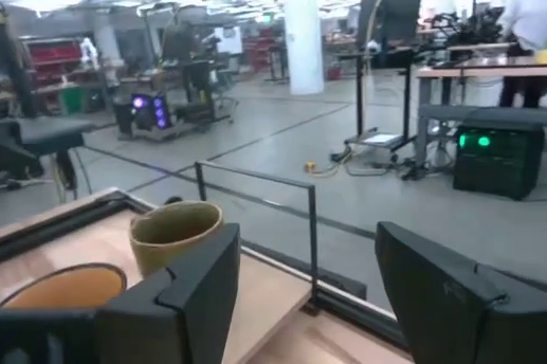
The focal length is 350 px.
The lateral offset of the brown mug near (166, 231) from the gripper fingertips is 142 millimeters left.
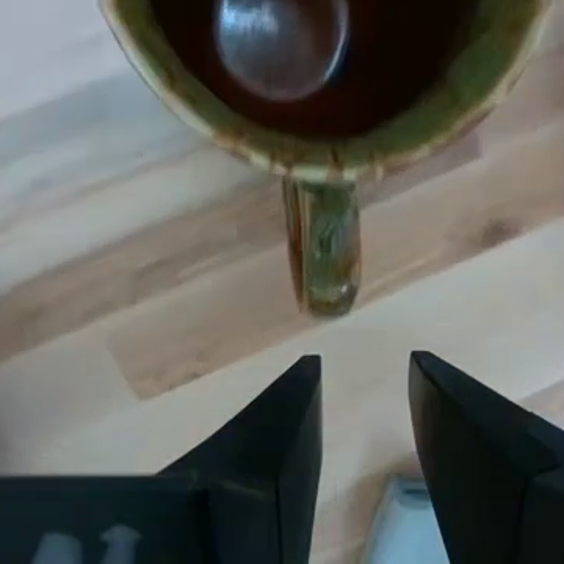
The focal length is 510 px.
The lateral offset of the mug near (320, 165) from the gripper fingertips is 9 millimeters left.
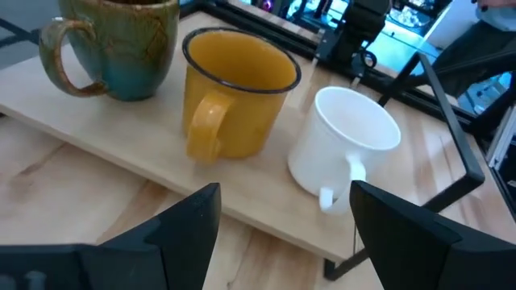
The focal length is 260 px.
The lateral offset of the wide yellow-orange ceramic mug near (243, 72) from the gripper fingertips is 31 millimeters left.
